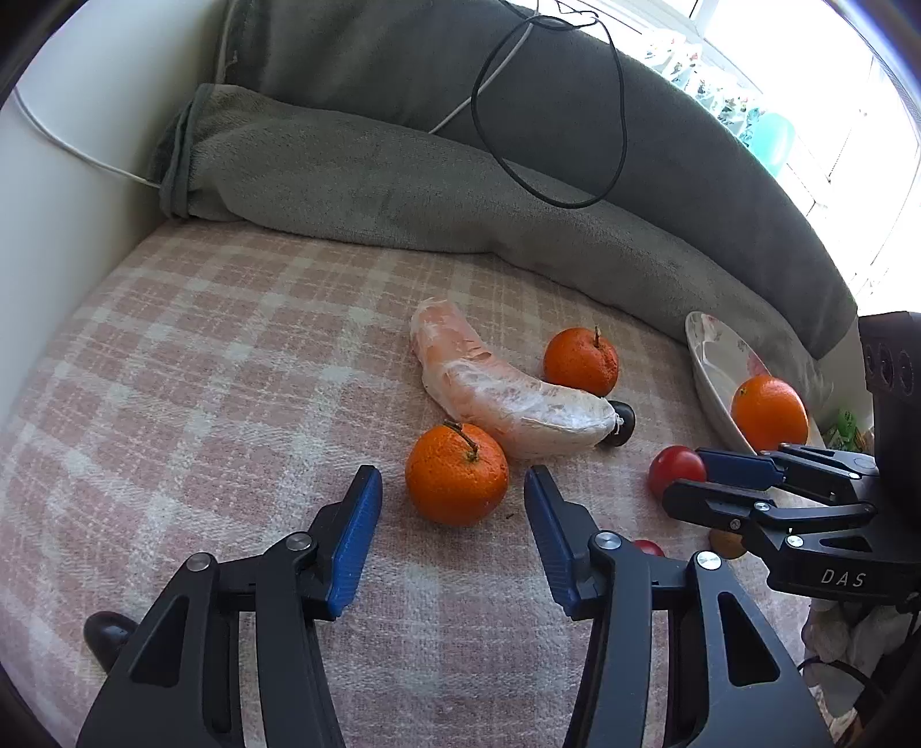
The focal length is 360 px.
the peeled pomelo segment at (532, 416)/the plate at (724, 359) closer to camera:
the peeled pomelo segment
line length the peeled pomelo segment at (532, 416) to the plate at (724, 359):
11 inches
the orange at (455, 466) observed depth:
4 inches
